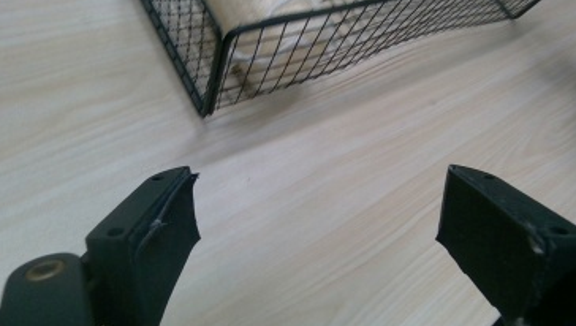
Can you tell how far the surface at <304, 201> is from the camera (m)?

0.21 metres.

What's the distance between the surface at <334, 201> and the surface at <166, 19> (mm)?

164 millimetres.

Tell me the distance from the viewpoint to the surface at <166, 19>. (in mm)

228 millimetres.

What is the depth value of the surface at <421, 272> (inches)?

9 inches.

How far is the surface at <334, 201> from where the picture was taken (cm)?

22 centimetres.

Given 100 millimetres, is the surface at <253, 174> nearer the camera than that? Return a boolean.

False

